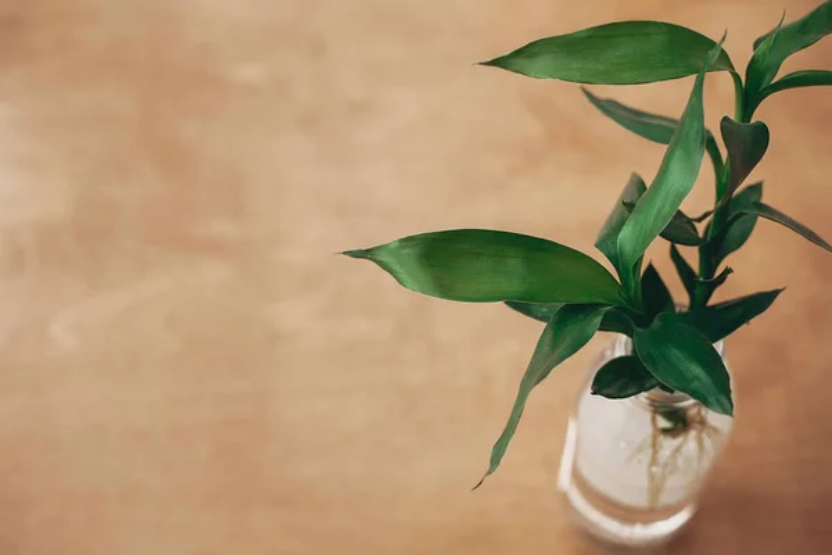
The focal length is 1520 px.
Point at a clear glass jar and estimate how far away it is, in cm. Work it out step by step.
Location: (637, 461)
Endpoints: (603, 539), (720, 342)
Size in the image = sqrt((720 - 603)^2 + (539 - 342)^2) = 229 px
True size ≈ 12.0 cm
Depth = focal length * true size / size in the image = 1520 * 12.0 / 229 = 79.7 cm
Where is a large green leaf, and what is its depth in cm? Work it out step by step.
Location: (494, 268)
Endpoints: (347, 251), (616, 282)
Size in the image = sqrt((616 - 347)^2 + (282 - 251)^2) = 271 px
True size ≈ 11.0 cm
Depth = focal length * true size / size in the image = 1520 * 11.0 / 271 = 61.7 cm
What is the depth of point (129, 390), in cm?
88.9
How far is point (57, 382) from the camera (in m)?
0.894
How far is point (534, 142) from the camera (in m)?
0.999
